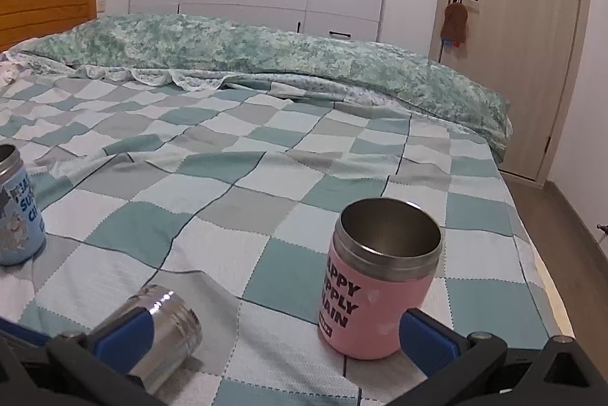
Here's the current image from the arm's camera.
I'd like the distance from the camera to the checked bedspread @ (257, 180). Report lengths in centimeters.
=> That's 54.9 centimeters.
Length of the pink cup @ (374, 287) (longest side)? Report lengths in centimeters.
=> About 12.9 centimeters, I think.
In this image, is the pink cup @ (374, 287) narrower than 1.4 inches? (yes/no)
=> No
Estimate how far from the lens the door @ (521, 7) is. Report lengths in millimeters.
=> Somewhere near 1513 millimeters.
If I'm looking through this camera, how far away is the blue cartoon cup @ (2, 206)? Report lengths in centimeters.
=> Looks like 29.9 centimeters.
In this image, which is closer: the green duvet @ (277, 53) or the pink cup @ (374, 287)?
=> The pink cup is nearer the lens.
